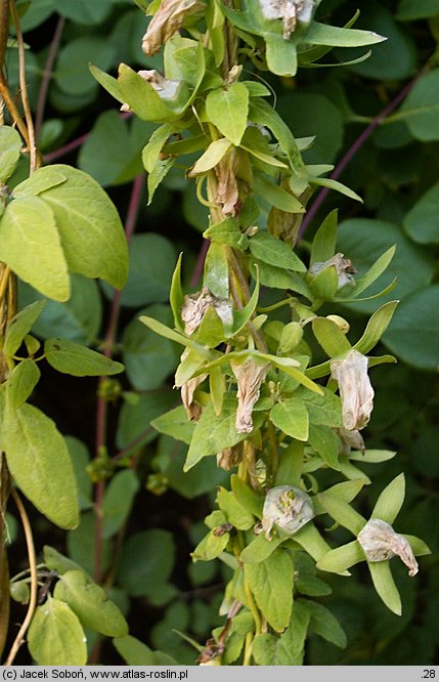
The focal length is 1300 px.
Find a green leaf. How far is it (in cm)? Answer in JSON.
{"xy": [83, 223], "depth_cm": 38.2}
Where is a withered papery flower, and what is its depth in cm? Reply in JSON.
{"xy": [353, 389], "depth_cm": 38.9}
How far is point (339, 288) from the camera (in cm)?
41.8
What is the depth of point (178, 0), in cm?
36.8
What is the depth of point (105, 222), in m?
0.383
